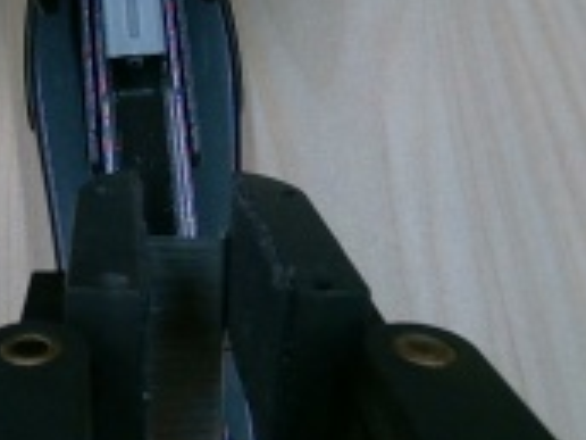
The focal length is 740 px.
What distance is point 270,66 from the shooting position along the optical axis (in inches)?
7.82

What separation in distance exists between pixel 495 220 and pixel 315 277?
0.423ft

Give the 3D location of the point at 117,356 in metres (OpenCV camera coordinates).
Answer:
(-0.018, 0.014, 0.075)

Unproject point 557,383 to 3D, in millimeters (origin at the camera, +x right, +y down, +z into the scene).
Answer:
(59, 37, 191)

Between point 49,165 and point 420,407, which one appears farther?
point 49,165

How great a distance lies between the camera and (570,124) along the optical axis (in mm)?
210

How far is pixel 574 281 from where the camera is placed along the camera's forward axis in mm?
198

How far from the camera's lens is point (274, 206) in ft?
0.309

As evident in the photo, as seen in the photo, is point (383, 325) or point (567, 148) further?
point (567, 148)

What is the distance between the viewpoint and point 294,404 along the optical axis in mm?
79

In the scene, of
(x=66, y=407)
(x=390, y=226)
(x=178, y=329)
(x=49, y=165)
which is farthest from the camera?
(x=390, y=226)

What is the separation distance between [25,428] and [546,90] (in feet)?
0.600

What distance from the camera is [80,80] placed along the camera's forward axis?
0.561ft

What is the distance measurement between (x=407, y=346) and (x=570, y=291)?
0.435 feet

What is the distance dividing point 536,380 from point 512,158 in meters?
0.055

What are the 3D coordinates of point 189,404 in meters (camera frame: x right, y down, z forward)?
(-0.015, 0.026, 0.103)

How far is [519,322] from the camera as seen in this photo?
19.3 centimetres

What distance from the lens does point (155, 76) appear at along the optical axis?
0.498ft

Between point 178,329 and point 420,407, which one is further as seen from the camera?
point 178,329

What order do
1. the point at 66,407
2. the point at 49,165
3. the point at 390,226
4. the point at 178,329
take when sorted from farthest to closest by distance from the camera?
the point at 390,226
the point at 49,165
the point at 178,329
the point at 66,407

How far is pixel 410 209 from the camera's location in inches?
7.69

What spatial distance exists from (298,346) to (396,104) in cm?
13.5

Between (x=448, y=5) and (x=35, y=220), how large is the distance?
0.125 metres
